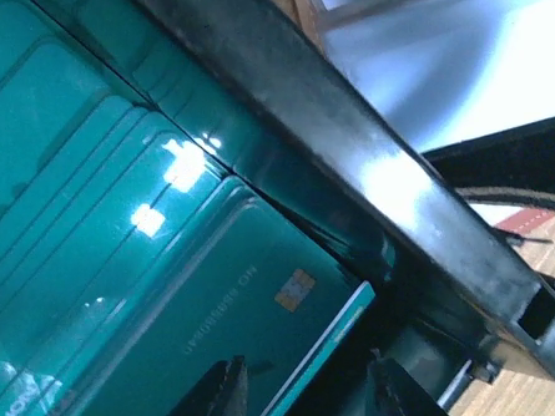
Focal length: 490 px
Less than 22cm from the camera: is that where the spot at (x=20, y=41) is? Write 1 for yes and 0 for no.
1
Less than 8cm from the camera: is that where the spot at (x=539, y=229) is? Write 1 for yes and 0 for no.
0
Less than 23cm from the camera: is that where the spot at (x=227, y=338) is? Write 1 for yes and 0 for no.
1
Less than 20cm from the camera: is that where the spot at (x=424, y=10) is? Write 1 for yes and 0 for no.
1
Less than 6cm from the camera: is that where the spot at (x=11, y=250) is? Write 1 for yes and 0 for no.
0
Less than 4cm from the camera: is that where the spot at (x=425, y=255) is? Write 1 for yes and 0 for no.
0
